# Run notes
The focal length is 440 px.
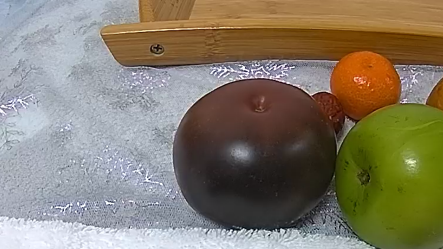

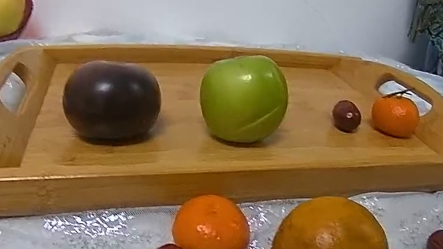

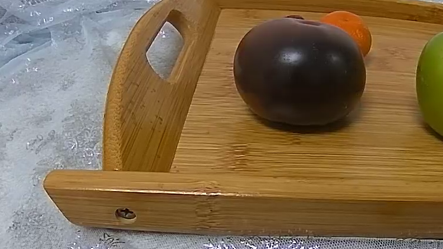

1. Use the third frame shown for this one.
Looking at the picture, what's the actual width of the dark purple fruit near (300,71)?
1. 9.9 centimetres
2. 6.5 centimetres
2. 6.5 centimetres
